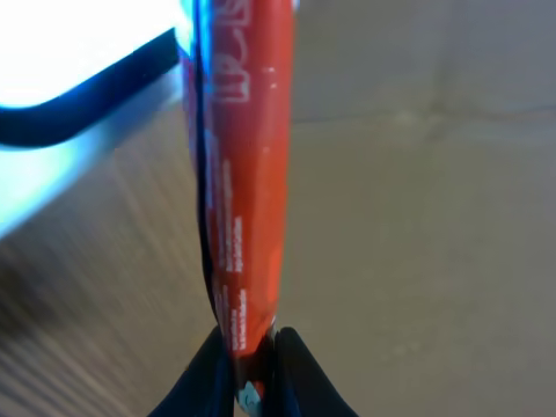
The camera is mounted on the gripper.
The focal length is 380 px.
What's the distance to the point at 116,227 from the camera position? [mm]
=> 155 mm
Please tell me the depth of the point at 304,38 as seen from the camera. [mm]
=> 179 mm
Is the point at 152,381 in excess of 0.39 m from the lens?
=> No
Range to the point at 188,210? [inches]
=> 7.9 in
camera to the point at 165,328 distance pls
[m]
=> 0.187 m
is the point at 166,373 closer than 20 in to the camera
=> Yes
